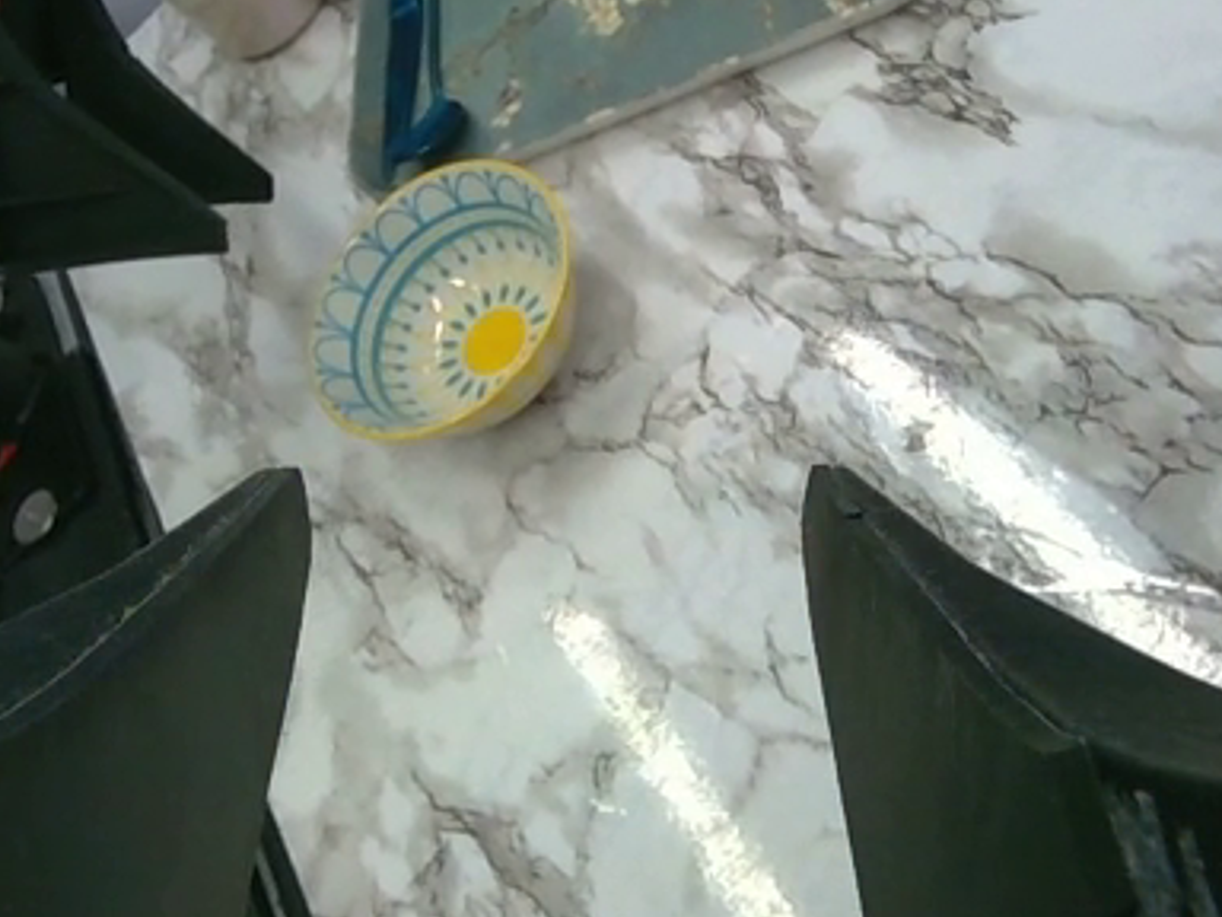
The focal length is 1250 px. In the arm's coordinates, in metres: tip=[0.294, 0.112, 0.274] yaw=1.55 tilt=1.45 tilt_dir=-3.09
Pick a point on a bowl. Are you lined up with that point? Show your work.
Bowl: pixel (443, 326)
Going straight down, the gripper lands at: (1030, 845)
Gap right in the image ≈ -0.203 m
Gap up in the image ≈ 0.225 m
Image right, in the arm's axes = (cos(yaw), sin(yaw)) = (cos(1.55), sin(1.55)) = (0.021, 1.000)
Image up, in the arm's axes = (-sin(yaw), cos(yaw)) = (-1.000, 0.021)
Move = gap right × image right + gap up × image up = -0.203 × (0.021, 1.000) + 0.225 × (-1.000, 0.021) = (-0.229, -0.198) m
New position = tip + move = (0.294, 0.112) + (-0.229, -0.198) = (0.065, -0.086) m
Distance to move = √((-0.229)² + (-0.198)²) = 0.303 m
Lined up (within 0.02 m)? 0.303 ≥ 0.02, so no
